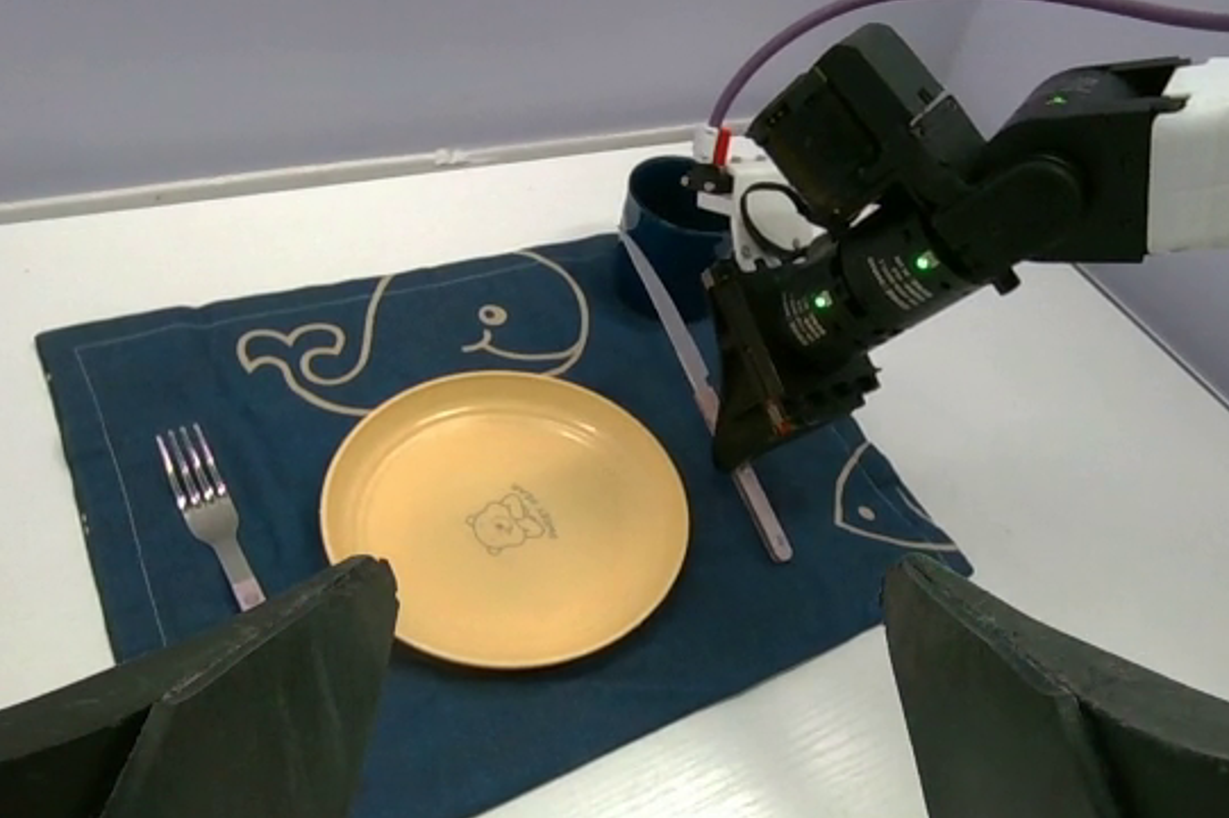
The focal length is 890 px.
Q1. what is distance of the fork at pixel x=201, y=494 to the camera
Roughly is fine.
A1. Somewhere near 47 cm.

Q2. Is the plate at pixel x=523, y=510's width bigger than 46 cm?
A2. nope

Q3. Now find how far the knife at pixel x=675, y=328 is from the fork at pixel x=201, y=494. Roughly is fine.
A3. About 29 cm apart.

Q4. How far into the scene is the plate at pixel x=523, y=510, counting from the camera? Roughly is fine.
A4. Around 51 cm.

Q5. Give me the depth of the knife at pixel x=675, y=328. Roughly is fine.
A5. 57 cm.

